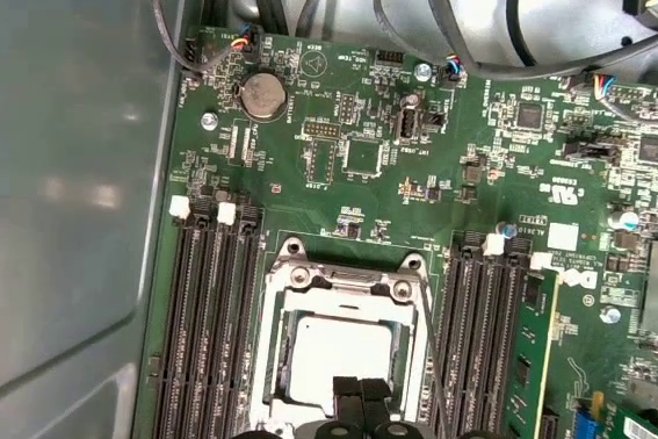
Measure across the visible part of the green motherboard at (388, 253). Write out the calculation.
Physical size ≈ 22.7 cm
Edges: (158, 253), (650, 253)
Size in pixels = 650 − 158 = 492 px
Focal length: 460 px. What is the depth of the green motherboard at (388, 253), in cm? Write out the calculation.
Depth = focal length × physical size / size in pixels = 460 × 22.7 / 492 = 21.2 cm
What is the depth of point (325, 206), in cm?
21.1
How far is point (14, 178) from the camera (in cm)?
11.4
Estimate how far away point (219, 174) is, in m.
0.21
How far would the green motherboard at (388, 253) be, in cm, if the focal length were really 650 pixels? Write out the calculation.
Depth = focal length × physical size / size in pixels = 650 × 22.7 / 492 = 30.0 cm
